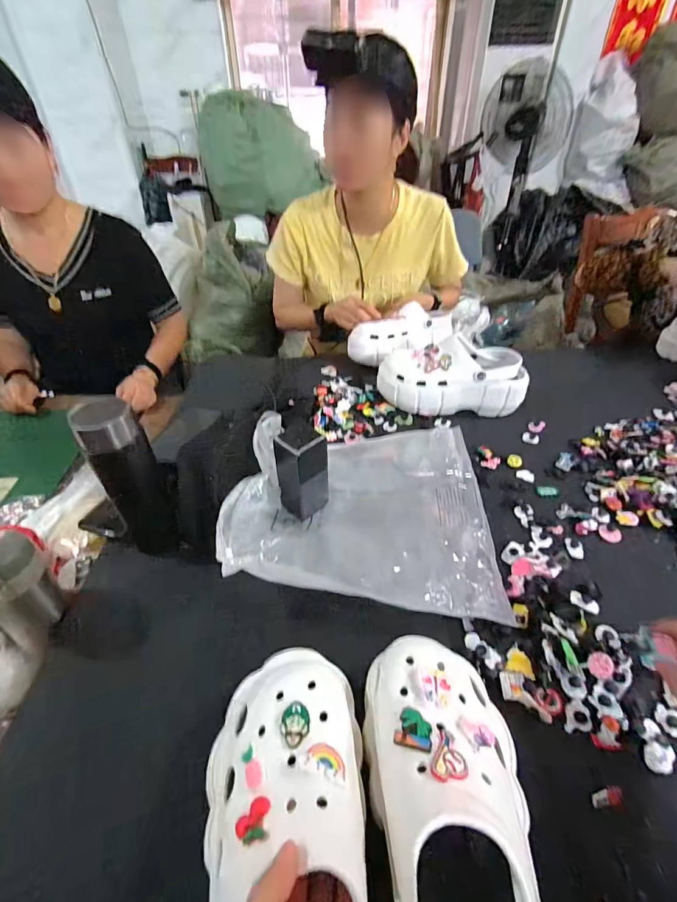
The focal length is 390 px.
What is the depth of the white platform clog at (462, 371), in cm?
75.0
